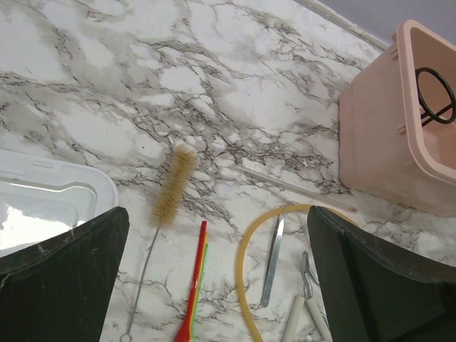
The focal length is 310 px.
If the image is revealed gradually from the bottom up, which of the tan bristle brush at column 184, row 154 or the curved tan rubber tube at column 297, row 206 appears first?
The curved tan rubber tube
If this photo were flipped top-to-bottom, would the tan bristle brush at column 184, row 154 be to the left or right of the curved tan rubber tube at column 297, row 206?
Left
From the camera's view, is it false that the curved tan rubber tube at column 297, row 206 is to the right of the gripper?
No
